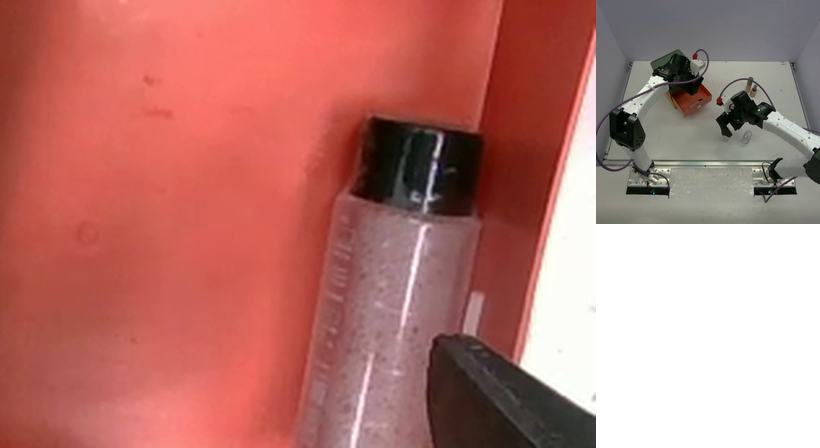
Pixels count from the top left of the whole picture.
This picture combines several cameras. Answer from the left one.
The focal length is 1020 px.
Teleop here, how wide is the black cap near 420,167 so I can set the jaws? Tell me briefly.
1.9 centimeters

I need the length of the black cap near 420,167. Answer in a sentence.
That's around 2.7 centimeters.

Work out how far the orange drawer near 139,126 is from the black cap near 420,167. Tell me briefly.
7.3 centimeters

